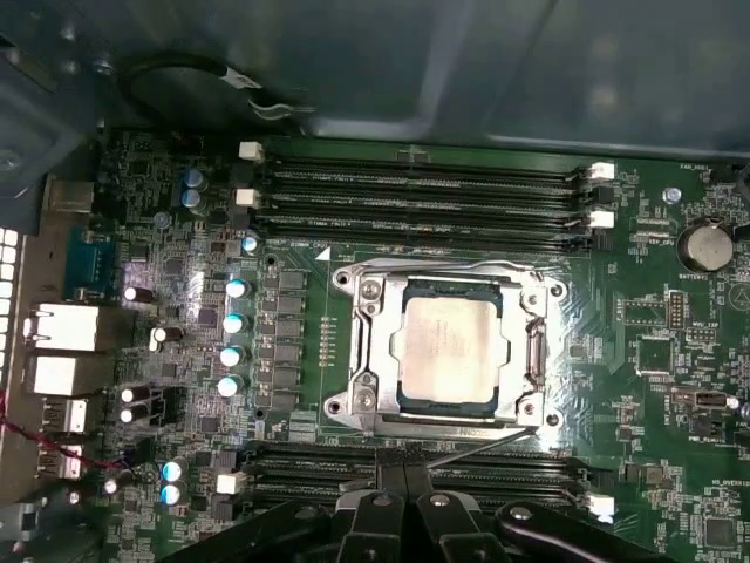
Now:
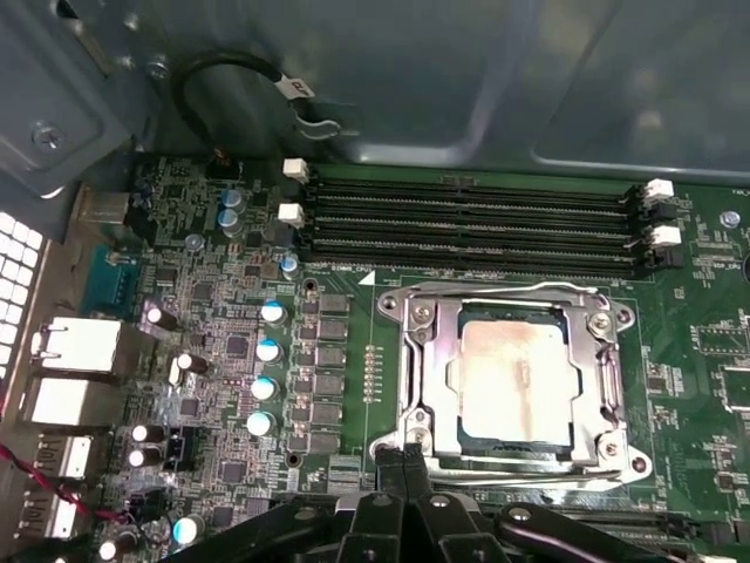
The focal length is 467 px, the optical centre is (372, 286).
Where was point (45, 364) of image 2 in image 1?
[38, 345]
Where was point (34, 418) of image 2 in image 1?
[35, 389]
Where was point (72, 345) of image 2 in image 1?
[58, 329]
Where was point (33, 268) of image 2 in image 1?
[13, 263]
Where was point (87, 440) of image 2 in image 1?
[83, 403]
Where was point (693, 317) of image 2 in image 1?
[621, 291]
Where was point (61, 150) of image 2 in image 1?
[19, 166]
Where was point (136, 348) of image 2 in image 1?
[117, 323]
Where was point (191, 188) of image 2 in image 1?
[156, 164]
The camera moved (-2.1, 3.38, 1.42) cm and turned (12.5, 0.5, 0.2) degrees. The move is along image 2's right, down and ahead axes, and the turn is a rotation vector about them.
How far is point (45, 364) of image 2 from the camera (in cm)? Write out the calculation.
In image 1: (38, 345)
Lens distortion: small
Without the rotation = (38, 345) rotated by (-12.5, -0.5, -0.2) degrees = (14, 455)
Shift in y = 455 - 364 = 91 px
Pixels from centre = 455 - 286 = 169 px
Depth = (focal length * move down - pixels from centre * move ahead) / shift = (467 * 3.38 - 169 * 1.42) / 91 = (1578.46 - 239.98) / 91 = 1338.48 / 91 = 14.7 cm
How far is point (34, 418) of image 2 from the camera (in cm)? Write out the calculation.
In image 1: (35, 389)
Lens distortion: small
Without the rotation = (35, 389) rotated by (-12.5, -0.5, -0.2) degrees = (3, 506)
Shift in y = 506 - 418 = 88 px
Pixels from centre = 506 - 286 = 220 px
Depth = (focal length * move down - pixels from centre * move ahead) / shift = (467 * 3.38 - 220 * 1.42) / 88 = (1578.46 - 312.4) / 88 = 1266.06 / 88 = 14.4 cm
